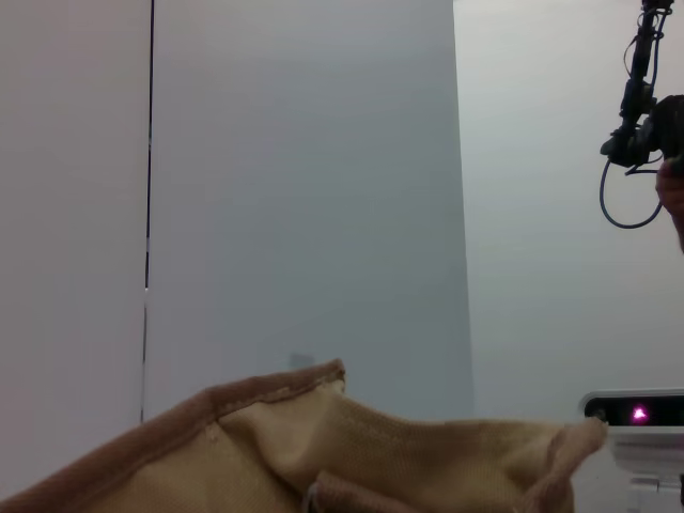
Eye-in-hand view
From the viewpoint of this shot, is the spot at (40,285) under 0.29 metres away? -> No
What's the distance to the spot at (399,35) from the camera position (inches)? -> 33.3 inches
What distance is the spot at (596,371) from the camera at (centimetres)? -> 110.8 centimetres
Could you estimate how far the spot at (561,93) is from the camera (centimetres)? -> 132.7 centimetres
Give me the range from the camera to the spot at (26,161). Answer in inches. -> 24.3 inches
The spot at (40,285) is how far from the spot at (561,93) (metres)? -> 1.080 metres
